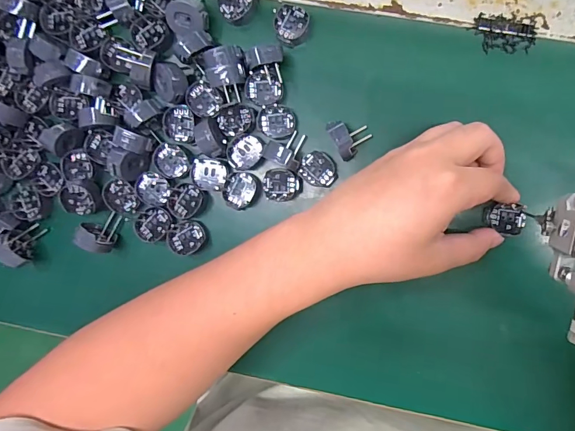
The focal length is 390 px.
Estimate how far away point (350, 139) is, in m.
0.28
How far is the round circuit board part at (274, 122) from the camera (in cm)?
30.5
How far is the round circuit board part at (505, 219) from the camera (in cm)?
29.1
